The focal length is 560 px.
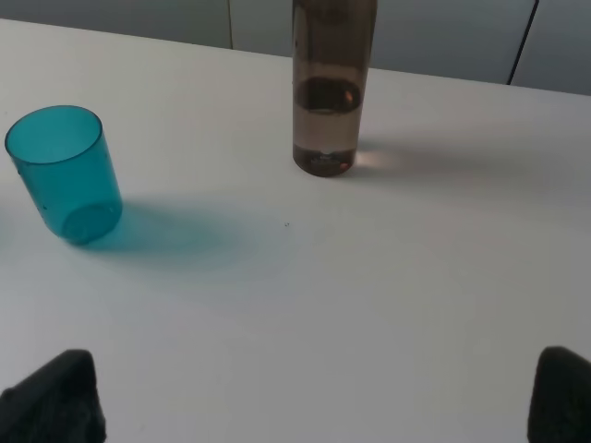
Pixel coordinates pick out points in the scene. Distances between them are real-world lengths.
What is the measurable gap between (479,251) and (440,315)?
75 millimetres

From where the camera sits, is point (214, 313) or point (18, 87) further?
point (18, 87)

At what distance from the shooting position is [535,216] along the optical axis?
485 mm

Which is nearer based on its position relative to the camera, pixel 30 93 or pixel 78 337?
pixel 78 337

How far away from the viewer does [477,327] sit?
0.41 m

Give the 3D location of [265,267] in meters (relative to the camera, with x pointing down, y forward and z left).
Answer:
(0.035, 0.438, 0.025)

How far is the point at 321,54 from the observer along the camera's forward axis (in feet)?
1.33

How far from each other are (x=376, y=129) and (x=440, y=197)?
104mm

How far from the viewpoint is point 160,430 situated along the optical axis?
350 millimetres

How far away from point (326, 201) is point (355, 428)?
0.652 feet

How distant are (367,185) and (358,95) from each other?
0.09 m

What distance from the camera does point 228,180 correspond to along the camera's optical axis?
19.81 inches

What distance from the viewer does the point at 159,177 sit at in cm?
50.3

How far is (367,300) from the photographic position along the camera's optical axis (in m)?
0.42

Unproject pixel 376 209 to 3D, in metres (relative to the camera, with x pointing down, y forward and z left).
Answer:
(-0.011, 0.483, -0.068)

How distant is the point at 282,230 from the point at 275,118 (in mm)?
149

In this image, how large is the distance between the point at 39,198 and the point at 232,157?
0.582 ft

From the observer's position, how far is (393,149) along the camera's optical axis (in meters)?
0.54

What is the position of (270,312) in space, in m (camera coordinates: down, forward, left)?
(0.066, 0.410, 0.020)

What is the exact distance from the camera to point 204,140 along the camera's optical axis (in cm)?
53.8
